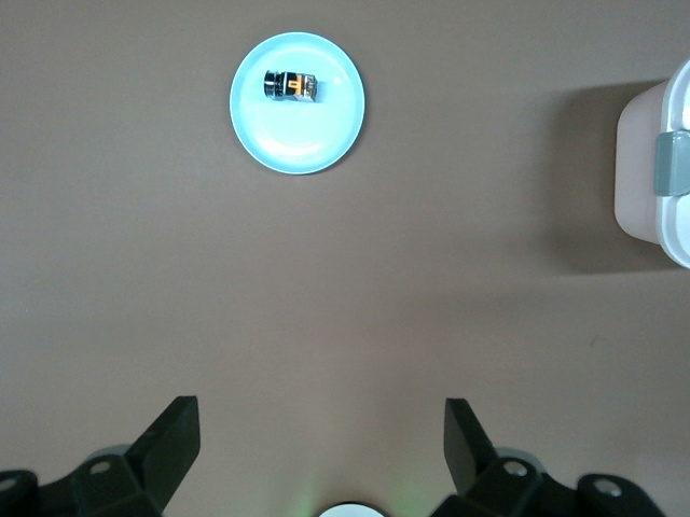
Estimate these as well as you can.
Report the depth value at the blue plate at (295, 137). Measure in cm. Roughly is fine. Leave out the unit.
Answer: 59
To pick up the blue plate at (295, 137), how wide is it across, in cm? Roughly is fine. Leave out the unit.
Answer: 18
